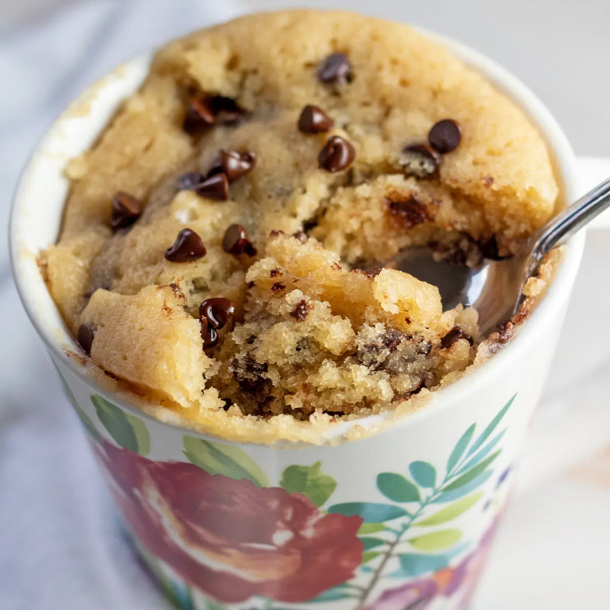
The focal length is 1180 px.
Q: Could you estimate how far the chocolate chip mug cake is from the camera in inches?
A: 7.1 inches
Q: Please tell me the depth of the mini chocolate chip located at <420, 160> as seen from the camera. Use inches.
A: 7.2 inches
Q: Estimate the camera's range to the spot at pixel <227, 93>. Use inches.
A: 7.9 inches
Q: Please report the distance between the lens and the spot at pixel <297, 228>. Use inches.
A: 7.1 inches
Q: Work out how far the spot at pixel <309, 16> is from the camera's viewpoint. Use inches.
A: 7.8 inches
Q: For this image, determine the depth of the spot at pixel <134, 312>. Use inches.
A: 6.5 inches
Q: Any idea how far the spot at pixel <309, 16> is from the mini chocolate chip located at <420, 160> in inches?
A: 1.4 inches
